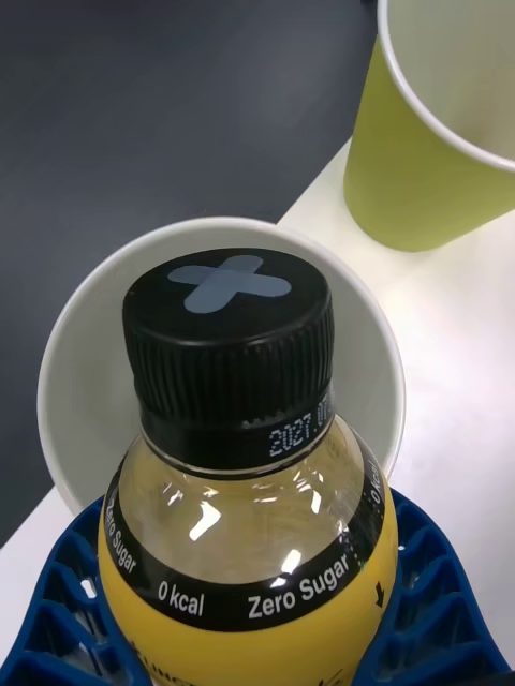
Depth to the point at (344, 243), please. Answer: Roughly 0.481 metres.
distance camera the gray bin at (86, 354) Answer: Roughly 0.271 metres.
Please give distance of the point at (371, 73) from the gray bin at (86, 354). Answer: Roughly 0.283 metres.
